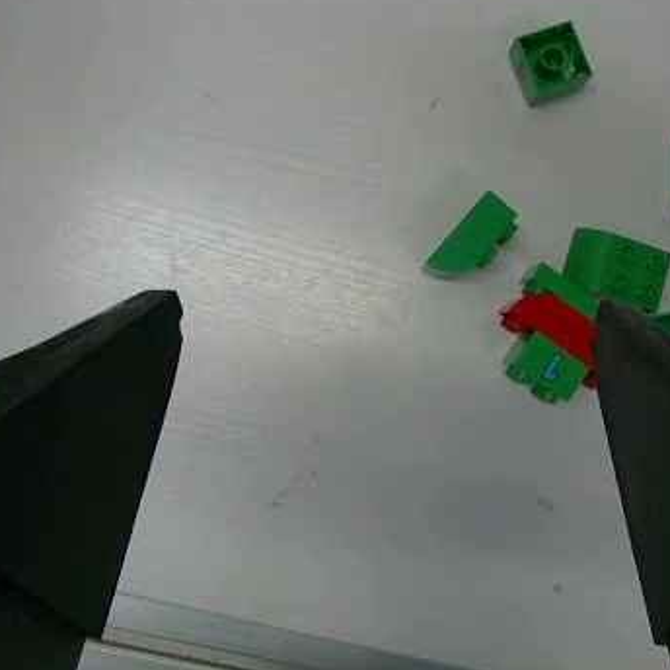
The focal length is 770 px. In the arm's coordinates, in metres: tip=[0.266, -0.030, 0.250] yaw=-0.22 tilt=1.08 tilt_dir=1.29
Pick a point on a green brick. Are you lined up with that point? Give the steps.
Green brick: at (536, 363)
Going straight down, the gripper lands at: (354, 352)
Offset right in the picture: about 0.084 m
Offset up in the picture: about -0.006 m
Picture right, in the arm's axes = (cos(yaw), sin(yaw)) = (cos(-0.22), sin(-0.22)) = (0.976, -0.218)
Picture up, in the arm's axes = (-sin(yaw), cos(yaw)) = (0.218, 0.976)
Move = offset right * picture right + offset up * picture up = 0.084 * (0.976, -0.218) + (-0.006) * (0.218, 0.976) = (0.081, -0.024) m
Goal = tip + move = (0.266, -0.030) + (0.081, -0.024) = (0.347, -0.054) m
Distance to move = sqrt(0.081^2 + (-0.024)^2) = 0.084 m
Lined up (within 0.02 m)? 0.084 >= 0.02, so no
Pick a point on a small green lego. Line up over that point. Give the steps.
Small green lego: at (472, 246)
Going straight down, the gripper lands at: (354, 352)
Offset right in the picture: about 0.054 m
Offset up in the picture: about 0.049 m
Picture right, in the arm's axes = (cos(yaw), sin(yaw)) = (cos(-0.22), sin(-0.22)) = (0.976, -0.218)
Picture up, in the arm's axes = (-sin(yaw), cos(yaw)) = (0.218, 0.976)
Move = offset right * picture right + offset up * picture up = 0.054 * (0.976, -0.218) + 0.049 * (0.218, 0.976) = (0.063, 0.036) m
Goal = tip + move = (0.266, -0.030) + (0.063, 0.036) = (0.329, 0.006) m
Distance to move = sqrt(0.063^2 + 0.036^2) = 0.073 m
Already lined up (within 0.02 m)? 0.073 >= 0.02, so no
